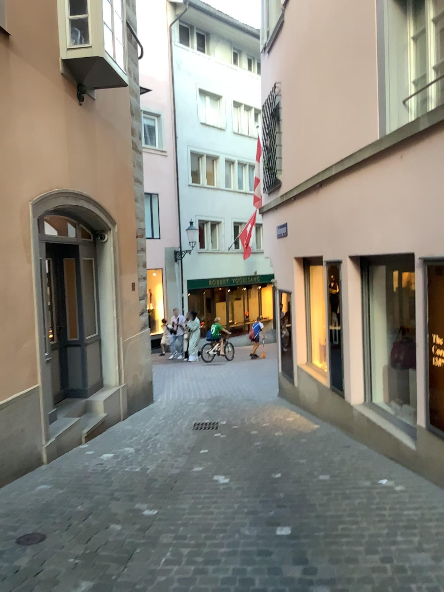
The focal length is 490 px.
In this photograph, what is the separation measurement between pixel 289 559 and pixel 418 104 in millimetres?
3714

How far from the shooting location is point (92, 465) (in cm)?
484

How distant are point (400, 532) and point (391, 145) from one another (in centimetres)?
308

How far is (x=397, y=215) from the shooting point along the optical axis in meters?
4.39

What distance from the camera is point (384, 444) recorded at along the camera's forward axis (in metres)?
4.89

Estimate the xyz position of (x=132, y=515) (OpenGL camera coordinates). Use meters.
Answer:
(-0.64, -1.63, -3.56)

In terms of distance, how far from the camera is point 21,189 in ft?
15.5

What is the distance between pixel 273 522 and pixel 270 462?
139 centimetres

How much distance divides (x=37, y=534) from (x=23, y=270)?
7.65 feet

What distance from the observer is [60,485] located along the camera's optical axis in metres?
4.25

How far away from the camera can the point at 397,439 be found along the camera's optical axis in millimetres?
4770

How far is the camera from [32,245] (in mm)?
4758

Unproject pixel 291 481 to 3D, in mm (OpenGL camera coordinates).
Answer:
(597, -1626, -4188)

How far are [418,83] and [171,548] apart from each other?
4148mm

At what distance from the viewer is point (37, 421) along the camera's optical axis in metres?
4.72

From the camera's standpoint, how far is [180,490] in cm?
409

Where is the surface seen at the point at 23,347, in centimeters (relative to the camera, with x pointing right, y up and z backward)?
(-186, -54, -463)
